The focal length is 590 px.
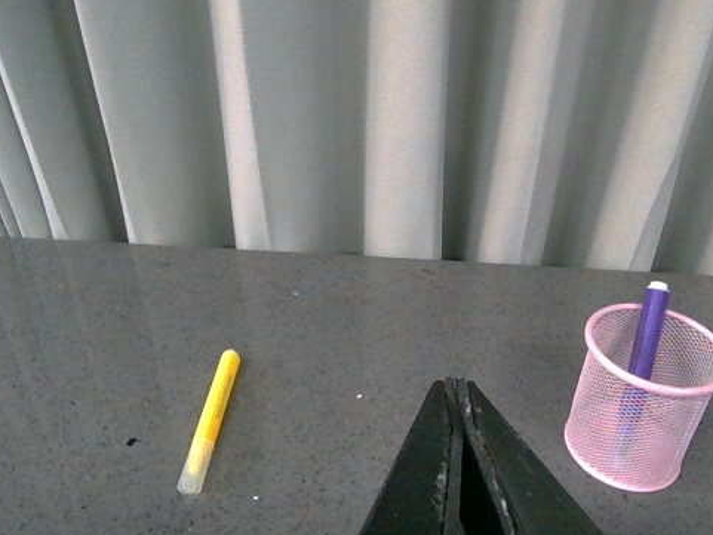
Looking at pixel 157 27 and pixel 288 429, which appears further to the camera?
pixel 157 27

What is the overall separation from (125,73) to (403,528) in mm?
590

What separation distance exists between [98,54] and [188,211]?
190 mm

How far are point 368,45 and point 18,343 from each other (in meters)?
0.414

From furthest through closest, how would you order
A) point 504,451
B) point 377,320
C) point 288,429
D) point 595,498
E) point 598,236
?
point 598,236
point 377,320
point 288,429
point 595,498
point 504,451

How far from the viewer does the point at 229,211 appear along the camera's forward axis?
0.710 metres

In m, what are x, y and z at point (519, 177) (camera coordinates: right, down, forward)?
(0.168, -0.093, 0.601)

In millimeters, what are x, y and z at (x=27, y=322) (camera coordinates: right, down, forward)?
(-301, 50, 555)

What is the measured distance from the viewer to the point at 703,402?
1.126ft

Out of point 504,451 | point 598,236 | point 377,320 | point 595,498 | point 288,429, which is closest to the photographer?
point 504,451

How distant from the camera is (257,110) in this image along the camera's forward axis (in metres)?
0.569

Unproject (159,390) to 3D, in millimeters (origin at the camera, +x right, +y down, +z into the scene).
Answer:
(-154, 97, 471)

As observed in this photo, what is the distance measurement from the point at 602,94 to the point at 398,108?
0.213 m

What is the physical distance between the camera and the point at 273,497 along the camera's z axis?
382 millimetres

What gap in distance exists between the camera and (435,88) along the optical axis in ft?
1.807

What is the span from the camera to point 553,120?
568mm

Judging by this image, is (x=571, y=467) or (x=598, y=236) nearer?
(x=571, y=467)

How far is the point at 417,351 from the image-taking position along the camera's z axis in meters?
0.515

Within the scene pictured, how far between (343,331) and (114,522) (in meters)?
0.242

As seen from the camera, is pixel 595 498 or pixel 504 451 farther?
pixel 595 498

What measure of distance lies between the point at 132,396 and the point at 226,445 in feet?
0.313

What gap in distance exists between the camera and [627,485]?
383 mm

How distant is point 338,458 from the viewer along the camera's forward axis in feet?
1.340
